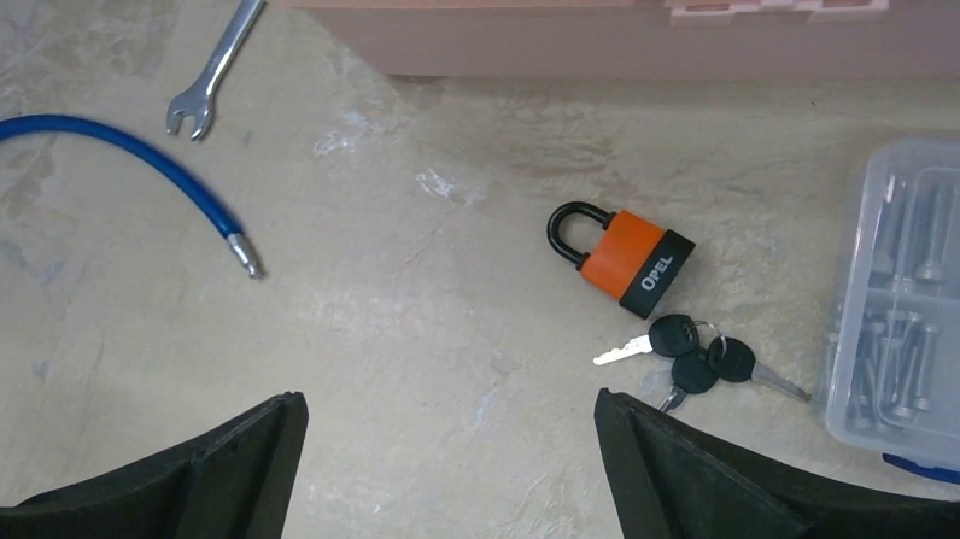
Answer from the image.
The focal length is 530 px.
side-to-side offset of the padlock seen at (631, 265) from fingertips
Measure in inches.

Estimate: 3.5 in to the right.

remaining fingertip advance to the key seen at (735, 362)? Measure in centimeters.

About 7.4 cm.

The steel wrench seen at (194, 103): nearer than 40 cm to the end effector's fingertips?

yes

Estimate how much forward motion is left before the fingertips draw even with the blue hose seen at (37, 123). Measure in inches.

Roughly 11.1 in ahead of the tips.

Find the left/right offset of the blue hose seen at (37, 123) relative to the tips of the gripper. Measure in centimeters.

About 31.4 cm to the left, I think.

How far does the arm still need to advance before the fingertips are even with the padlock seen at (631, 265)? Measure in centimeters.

11.1 cm ahead.

